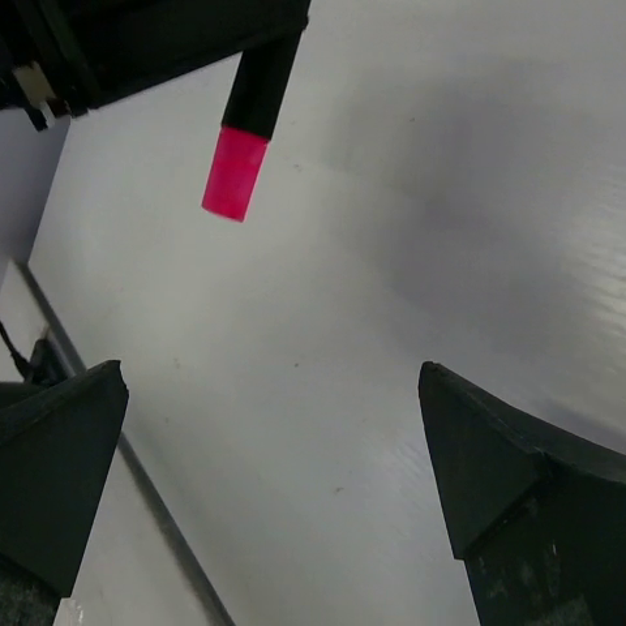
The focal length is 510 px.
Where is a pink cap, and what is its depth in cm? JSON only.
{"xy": [240, 153], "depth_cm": 18.6}
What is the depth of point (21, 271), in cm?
65.9
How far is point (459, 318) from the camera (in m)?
0.211
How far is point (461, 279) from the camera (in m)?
0.213
